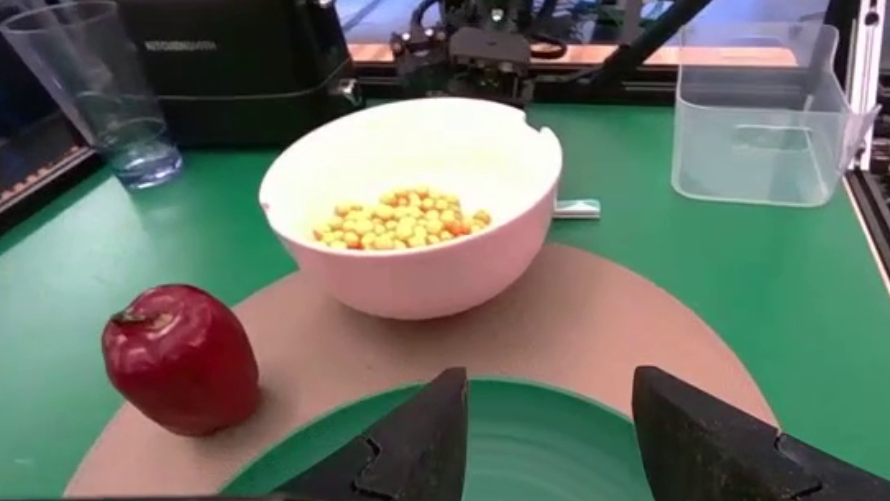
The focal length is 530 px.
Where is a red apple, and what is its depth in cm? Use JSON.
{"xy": [181, 355], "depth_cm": 25.5}
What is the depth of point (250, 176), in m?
0.523
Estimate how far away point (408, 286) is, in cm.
28.5
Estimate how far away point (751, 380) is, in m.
0.307
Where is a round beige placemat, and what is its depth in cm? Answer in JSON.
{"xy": [613, 335], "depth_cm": 34.0}
